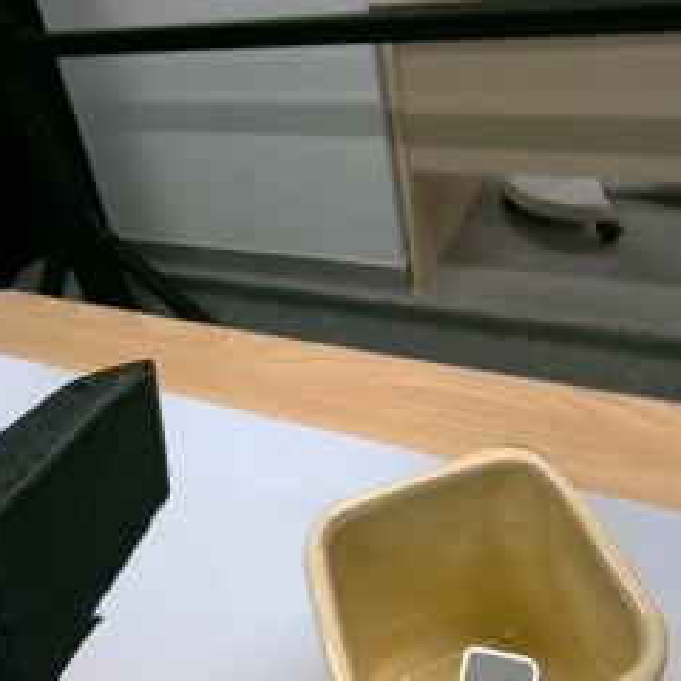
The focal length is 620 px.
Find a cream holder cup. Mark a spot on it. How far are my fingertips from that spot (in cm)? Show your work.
Where the fingertips would meet: pixel (450, 375), depth ≈ 11.2 cm
Cream holder cup: pixel (463, 560), depth ≈ 21.6 cm
Forward = object depth - fingertip depth = 21.6 - 11.2 = 10.4 cm
Right of the fingertips ≈ 1.3 cm
Down from the fingertips ≈ 7.1 cm
Straight-line distance = √(forward² + right² + down²) = √(10.4² + 1.3² + 7.1²) = 12.7 cm
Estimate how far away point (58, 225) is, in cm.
140.3
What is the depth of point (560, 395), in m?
0.400
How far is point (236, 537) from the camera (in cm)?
31.7
